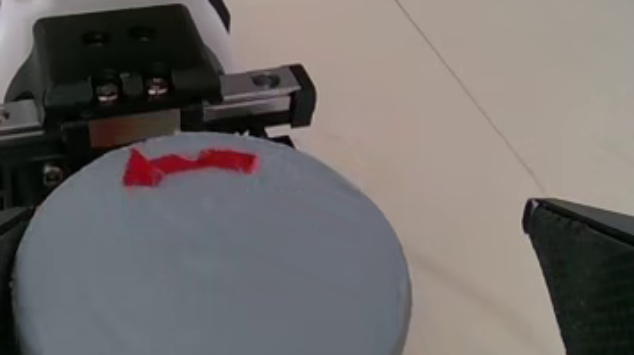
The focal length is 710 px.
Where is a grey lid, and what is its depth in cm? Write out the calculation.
Position in the image: (213, 316)
Edge pixels: (15, 307), (409, 307)
Span in the image = 409 - 15 = 394 px
True span: about 4.4 cm
Distance from the camera = focal length * true span / span in the image = 710 * 4.4 / 394 = 7.9 cm
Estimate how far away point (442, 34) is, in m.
0.454
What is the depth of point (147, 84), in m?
0.140
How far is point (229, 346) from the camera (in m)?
0.073
